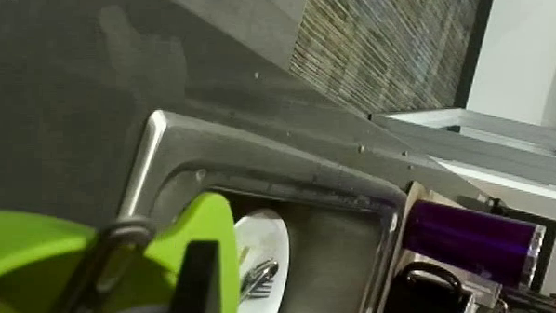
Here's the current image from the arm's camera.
I'd like to know which is nearer the camera: the surface at [441, 19] or the surface at [469, 93].
The surface at [441, 19].
The surface at [361, 12] — depth? Answer in metres.
2.90m.
Would you say the surface at [300, 54] sits under 5m away from the camera? Write 1 for yes and 0 for no.
1
Estimate how far the surface at [300, 54] lies from the surface at [438, 231] in the physical scene. Answer in metres.
1.68m.
What's the range from the camera to the surface at [438, 231]? Answer in metres.
0.86m.
Can you tell if the surface at [527, 17] is closer to the camera than the surface at [29, 226]? Write 1 for yes and 0 for no.
0
What is the Euclidean distance between the surface at [527, 17] and the surface at [441, 19]? Answer in metres.
1.12m.
